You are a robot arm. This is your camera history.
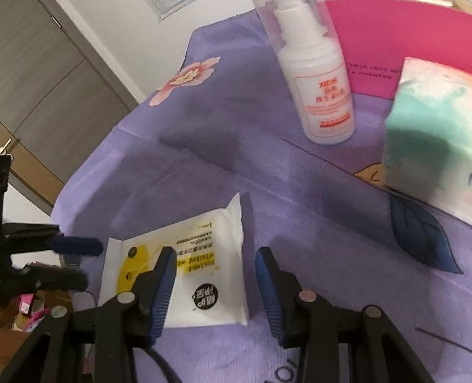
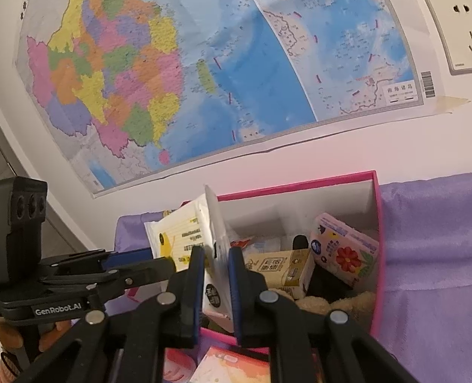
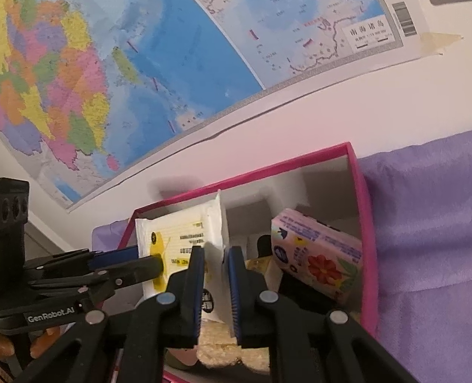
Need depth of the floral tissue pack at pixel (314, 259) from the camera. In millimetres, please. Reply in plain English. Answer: About 147 mm from the camera.
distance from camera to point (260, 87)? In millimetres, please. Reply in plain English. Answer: Roughly 191 mm.
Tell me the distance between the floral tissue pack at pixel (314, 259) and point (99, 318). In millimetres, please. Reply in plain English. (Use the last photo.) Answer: Best guess: 133 mm.
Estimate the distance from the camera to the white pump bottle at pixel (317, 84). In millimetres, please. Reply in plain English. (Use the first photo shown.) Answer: 125 mm from the camera.
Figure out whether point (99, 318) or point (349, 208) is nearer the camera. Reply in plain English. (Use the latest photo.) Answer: It looks like point (99, 318) is nearer.
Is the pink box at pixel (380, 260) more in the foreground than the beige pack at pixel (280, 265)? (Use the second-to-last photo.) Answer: Yes.
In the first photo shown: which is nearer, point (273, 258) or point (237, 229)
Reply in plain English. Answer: The nearer one is point (273, 258).
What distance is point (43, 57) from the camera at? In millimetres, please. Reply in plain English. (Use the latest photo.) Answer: I'd estimate 200 mm.
